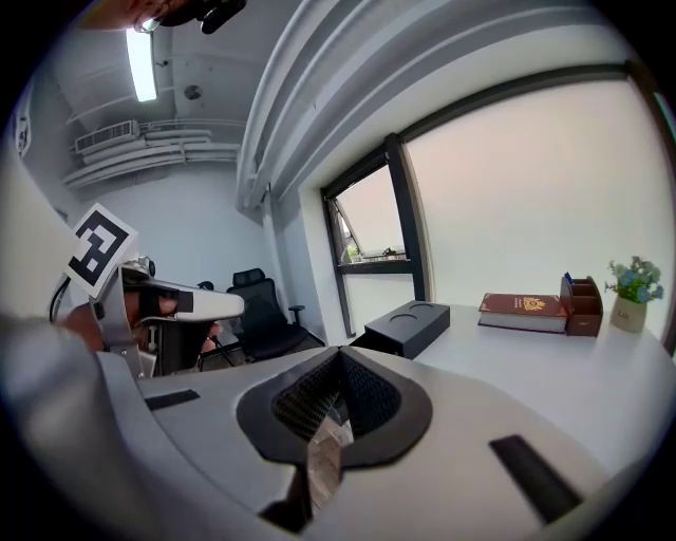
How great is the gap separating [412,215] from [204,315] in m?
1.02

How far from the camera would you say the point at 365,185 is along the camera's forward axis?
1.30 m

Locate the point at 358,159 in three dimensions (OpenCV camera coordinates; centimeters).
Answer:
(14.4, -89.4, 113.6)

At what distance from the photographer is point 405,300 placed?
115.6cm

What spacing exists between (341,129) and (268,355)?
1.67 metres

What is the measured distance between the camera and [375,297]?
55.28 inches

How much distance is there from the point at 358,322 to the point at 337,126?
5.842 feet

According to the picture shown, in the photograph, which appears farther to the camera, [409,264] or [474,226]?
[409,264]

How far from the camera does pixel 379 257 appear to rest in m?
1.56

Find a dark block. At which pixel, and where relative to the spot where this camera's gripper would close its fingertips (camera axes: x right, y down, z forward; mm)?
[407,322], offset (193, 96, 309)

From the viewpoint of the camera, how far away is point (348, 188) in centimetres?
133.1

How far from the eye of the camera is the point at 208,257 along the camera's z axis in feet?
5.72

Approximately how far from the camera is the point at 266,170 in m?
1.29

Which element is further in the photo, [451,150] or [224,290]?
[224,290]

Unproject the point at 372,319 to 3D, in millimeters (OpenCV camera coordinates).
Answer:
(308, 491, 1501)

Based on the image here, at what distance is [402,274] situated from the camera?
112.2 cm

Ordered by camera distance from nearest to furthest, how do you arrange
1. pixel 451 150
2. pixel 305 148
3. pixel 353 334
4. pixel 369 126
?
pixel 451 150, pixel 369 126, pixel 305 148, pixel 353 334

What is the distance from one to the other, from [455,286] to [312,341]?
174.6 cm
